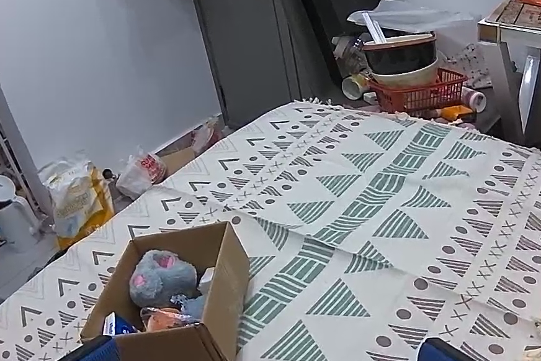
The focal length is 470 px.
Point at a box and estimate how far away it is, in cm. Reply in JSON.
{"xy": [196, 355], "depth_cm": 45.6}
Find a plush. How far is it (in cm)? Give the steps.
Position in the image: (162, 277)
Edges: (129, 279), (196, 279)
Apparent span = 196 - 129 = 67 px
Real span ≈ 8.6 cm
Depth = focal length · real span / apparent span = 470 · 8.6 / 67 = 60.3 cm
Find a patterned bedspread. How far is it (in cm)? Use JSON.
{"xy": [383, 232], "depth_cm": 63.2}
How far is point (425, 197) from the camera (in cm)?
68.2
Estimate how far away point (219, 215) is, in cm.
76.3
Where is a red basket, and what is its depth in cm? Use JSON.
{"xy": [445, 92], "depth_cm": 90.6}
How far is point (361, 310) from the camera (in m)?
0.540
